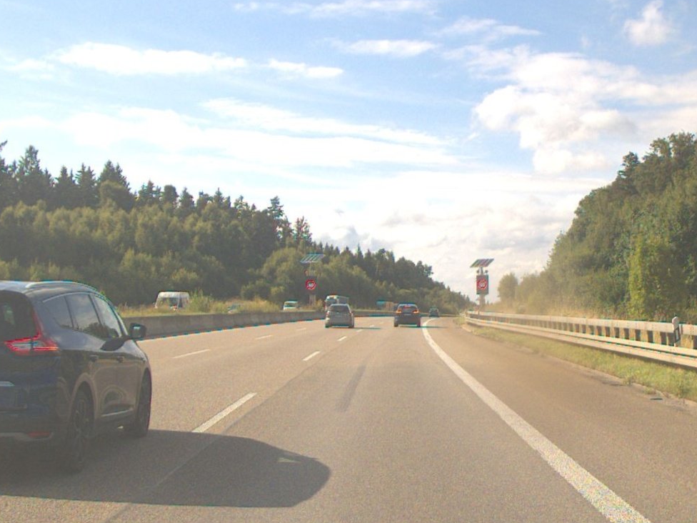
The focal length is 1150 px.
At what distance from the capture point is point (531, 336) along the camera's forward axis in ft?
143

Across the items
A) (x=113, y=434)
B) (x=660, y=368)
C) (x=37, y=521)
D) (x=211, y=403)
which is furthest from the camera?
(x=660, y=368)

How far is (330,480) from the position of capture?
10.1 metres

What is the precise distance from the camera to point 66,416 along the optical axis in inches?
381

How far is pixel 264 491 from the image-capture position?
9.43 metres

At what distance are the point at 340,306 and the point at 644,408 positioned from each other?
57.7m

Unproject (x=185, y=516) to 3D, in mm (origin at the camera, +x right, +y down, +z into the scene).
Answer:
(-1181, 1764, 8362)

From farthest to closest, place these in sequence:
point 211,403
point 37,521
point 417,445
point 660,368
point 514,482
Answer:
1. point 660,368
2. point 211,403
3. point 417,445
4. point 514,482
5. point 37,521

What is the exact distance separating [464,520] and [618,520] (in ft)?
3.66

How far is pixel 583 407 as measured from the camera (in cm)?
1766

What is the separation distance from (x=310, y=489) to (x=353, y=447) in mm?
2878

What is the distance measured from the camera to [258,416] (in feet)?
51.6

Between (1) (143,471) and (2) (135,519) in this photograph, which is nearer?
(2) (135,519)

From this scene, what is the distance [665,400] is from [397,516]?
40.0ft

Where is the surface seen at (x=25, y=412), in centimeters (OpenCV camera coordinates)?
(-236, 106, 854)

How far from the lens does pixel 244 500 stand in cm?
888

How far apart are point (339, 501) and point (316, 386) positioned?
1249cm

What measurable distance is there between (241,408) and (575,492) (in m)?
8.25

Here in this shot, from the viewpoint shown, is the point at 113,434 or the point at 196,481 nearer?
the point at 196,481

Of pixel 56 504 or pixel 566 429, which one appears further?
pixel 566 429

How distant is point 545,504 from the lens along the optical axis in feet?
29.2

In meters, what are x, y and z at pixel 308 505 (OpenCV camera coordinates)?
(-0.30, 1.79, 8.82)

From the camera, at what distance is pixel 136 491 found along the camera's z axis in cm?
945
